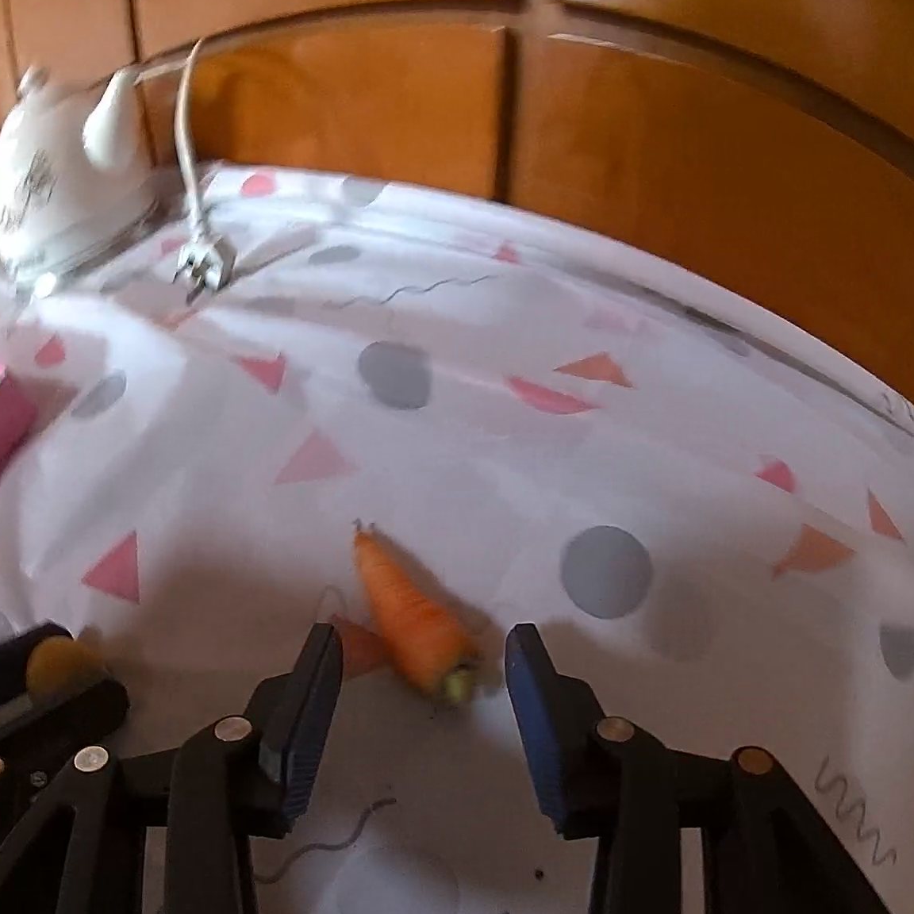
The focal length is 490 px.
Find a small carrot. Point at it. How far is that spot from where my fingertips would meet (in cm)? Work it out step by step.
Where the fingertips would meet: pixel (425, 639), depth ≈ 12.9 cm
Small carrot: pixel (406, 611), depth ≈ 12.7 cm
Ahead = object depth - fingertip depth = 12.7 - 12.9 = -0.2 cm
Right of the fingertips ≈ -0.5 cm
Down from the fingertips ≈ -0.8 cm
Total distance = √(ahead² + right² + down²) = √((-0.2)² + (-0.5)² + (-0.8)²) = 1.0 cm
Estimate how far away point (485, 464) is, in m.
0.163
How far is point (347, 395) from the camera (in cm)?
18.2
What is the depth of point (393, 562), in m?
0.143
